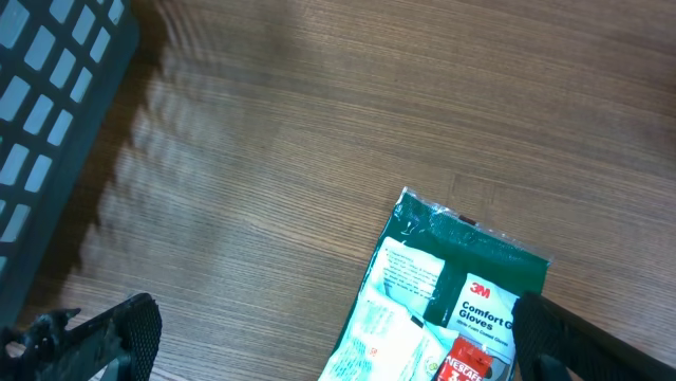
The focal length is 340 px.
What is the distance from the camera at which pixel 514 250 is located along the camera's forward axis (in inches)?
11.35

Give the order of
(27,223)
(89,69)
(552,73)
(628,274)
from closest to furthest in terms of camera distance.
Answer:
(27,223) → (89,69) → (628,274) → (552,73)

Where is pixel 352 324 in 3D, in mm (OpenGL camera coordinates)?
(10, -102, -264)

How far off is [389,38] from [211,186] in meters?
0.225

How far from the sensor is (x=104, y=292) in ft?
0.908

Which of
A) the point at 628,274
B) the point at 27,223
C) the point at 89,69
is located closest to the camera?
the point at 27,223

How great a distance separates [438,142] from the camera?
318 mm

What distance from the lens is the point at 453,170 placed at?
31.2 centimetres

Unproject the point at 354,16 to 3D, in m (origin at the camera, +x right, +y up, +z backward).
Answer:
(0.016, 0.179, -0.349)

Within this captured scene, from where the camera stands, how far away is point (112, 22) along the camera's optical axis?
0.280 m

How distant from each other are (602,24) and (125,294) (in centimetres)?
52.6

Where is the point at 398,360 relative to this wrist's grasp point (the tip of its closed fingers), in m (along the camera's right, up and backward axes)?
(0.044, -0.088, -0.153)

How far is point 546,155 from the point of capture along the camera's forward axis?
319 mm

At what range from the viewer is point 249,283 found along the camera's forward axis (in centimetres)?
28.2

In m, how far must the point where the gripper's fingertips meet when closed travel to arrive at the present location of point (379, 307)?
0.182

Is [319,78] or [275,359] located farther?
[319,78]

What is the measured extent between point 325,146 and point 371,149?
0.136 feet

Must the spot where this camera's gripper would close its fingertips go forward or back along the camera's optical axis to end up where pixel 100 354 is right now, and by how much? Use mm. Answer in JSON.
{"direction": "back", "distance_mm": 22}

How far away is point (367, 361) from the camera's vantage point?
25.1cm

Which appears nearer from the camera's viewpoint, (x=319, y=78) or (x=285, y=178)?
(x=285, y=178)

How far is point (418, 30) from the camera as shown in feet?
1.141

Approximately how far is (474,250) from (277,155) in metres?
0.189

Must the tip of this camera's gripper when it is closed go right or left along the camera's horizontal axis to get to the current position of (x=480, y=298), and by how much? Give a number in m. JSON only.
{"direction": "right", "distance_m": 0.113}

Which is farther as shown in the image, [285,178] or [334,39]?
[334,39]

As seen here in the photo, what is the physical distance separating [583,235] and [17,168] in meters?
0.439

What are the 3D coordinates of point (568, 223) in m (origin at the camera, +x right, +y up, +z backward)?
(0.205, -0.028, -0.303)

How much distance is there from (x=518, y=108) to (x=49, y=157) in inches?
15.70
